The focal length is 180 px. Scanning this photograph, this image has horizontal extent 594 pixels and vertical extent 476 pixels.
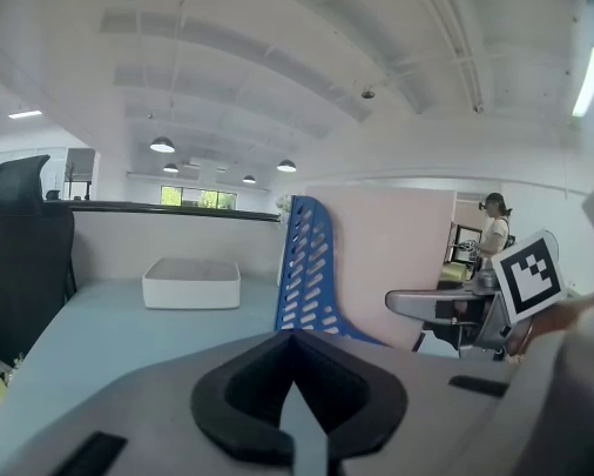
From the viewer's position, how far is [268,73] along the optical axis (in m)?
2.477

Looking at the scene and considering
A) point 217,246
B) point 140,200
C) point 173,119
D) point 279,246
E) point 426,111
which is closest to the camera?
point 217,246

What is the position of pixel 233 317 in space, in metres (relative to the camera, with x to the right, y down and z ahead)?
(-0.159, 0.201, 0.407)

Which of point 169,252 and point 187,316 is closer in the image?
point 187,316

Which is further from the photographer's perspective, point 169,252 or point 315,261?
point 169,252

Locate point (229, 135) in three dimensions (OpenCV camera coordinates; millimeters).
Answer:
(-1783, -2743, 4173)

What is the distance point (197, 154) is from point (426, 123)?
6088 mm

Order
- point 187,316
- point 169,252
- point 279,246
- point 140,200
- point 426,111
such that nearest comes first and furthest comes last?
point 187,316 < point 169,252 < point 279,246 < point 426,111 < point 140,200

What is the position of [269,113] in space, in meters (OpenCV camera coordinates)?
(-0.610, -2.854, 3.544)

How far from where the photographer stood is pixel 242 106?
10.716 feet

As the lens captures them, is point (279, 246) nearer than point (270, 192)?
Yes

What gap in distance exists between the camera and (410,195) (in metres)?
0.196

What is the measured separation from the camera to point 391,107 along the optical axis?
286.0 centimetres

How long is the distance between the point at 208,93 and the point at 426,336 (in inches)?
178.44

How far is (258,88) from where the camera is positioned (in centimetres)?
283.2

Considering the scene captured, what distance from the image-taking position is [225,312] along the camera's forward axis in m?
0.428

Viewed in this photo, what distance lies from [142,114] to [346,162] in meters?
5.093

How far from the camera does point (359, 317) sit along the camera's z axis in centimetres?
23.7

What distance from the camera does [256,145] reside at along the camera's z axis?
15.272ft

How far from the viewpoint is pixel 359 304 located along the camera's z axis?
23.9cm

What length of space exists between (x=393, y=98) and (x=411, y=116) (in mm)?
660

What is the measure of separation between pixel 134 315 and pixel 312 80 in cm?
381.4

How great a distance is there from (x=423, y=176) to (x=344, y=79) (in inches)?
94.58
